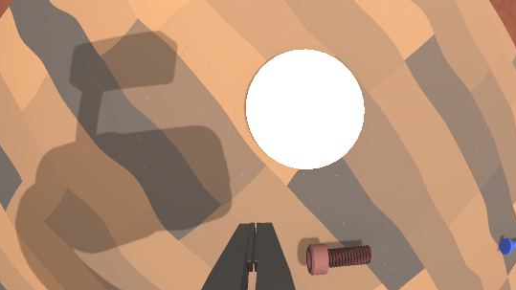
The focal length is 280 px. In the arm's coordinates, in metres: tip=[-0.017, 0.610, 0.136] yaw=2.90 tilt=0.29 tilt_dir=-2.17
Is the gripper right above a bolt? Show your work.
Bolt: pixel (335, 257)
Going straight down, the gripper lands at: (251, 182)
Gap right in the picture ≈ 0.060 m
Gap up in the picture ≈ -0.059 m
Picture right, in the arm's axes = (cos(yaw), sin(yaw)) = (cos(2.90), sin(2.90)) = (-0.971, 0.239)
Picture up, in the arm's axes = (-sin(yaw), cos(yaw)) = (-0.239, -0.971)
Move = gap right × picture right + gap up × picture up = 0.060 × (-0.971, 0.239) + (-0.059) × (-0.239, -0.971) = (-0.044, 0.072) m
Goal = tip + move = (-0.017, 0.610) + (-0.044, 0.072) = (-0.061, 0.682) m
Length of the move = √((-0.044)² + 0.072²) = 0.084 m
Lined up (within 0.02 m)? 0.084 ≥ 0.02, so no
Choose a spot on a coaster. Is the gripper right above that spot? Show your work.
Coaster: pixel (304, 109)
Going straight down, the gripper lands at: (251, 182)
Gap right in the picture ≈ 0.042 m
Gap up in the picture ≈ 0.052 m
Picture right, in the arm's axes = (cos(yaw), sin(yaw)) = (cos(2.90), sin(2.90)) = (-0.971, 0.239)
Picture up, in the arm's axes = (-sin(yaw), cos(yaw)) = (-0.239, -0.971)
Move = gap right × picture right + gap up × picture up = 0.042 × (-0.971, 0.239) + 0.052 × (-0.239, -0.971) = (-0.053, -0.040) m
Goal = tip + move = (-0.017, 0.610) + (-0.053, -0.040) = (-0.070, 0.570) m
Length of the move = √((-0.053)² + (-0.040)²) = 0.066 m
Lined up (within 0.02 m)? 0.066 ≥ 0.02, so no
